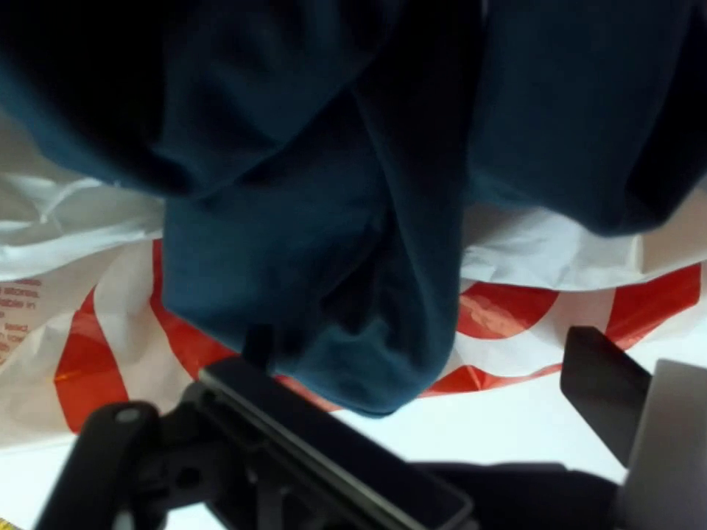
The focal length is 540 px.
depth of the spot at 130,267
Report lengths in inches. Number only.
7.4
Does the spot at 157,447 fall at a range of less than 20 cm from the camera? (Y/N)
Y
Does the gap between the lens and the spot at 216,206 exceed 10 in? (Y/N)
N
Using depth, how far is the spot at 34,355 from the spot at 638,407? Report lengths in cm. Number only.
19.6
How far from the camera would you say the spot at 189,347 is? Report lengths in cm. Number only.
19.6
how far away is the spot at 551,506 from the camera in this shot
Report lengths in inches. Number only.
3.4
